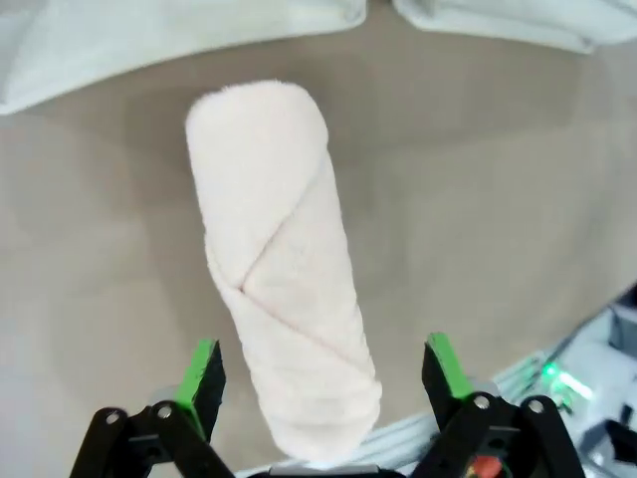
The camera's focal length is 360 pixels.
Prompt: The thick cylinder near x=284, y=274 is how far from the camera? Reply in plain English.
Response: 176 millimeters or so.

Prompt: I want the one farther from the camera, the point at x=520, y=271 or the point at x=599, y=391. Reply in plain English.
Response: Probably the point at x=599, y=391.

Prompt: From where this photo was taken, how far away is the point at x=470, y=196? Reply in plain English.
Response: The depth is 262 millimeters.

